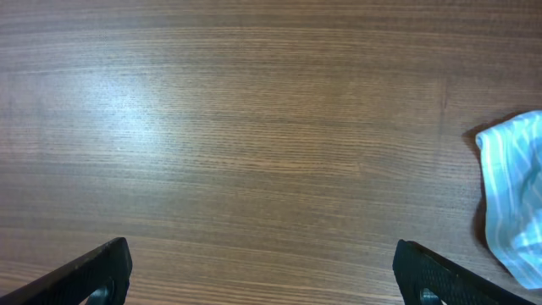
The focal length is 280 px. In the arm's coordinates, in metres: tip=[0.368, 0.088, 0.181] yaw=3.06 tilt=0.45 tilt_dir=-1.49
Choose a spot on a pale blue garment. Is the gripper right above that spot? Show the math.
Pale blue garment: at (509, 143)
Spot straight below the gripper: (283, 188)
Error right in the picture ≈ 0.210 m
Error up in the picture ≈ 0.046 m
Picture right, in the arm's axes = (cos(yaw), sin(yaw)) = (cos(3.06), sin(3.06)) = (-0.997, 0.082)
Picture up, in the arm's axes = (-sin(yaw), cos(yaw)) = (-0.082, -0.997)
Move = error right × picture right + error up × picture up = 0.210 × (-0.997, 0.082) + 0.046 × (-0.082, -0.997) = (-0.213, -0.029) m
New position = tip + move = (0.368, 0.088) + (-0.213, -0.029) = (0.155, 0.059) m
Length of the move = √((-0.213)² + (-0.029)²) = 0.215 m
Lined up (within 0.02 m)? 0.215 ≥ 0.02, so no
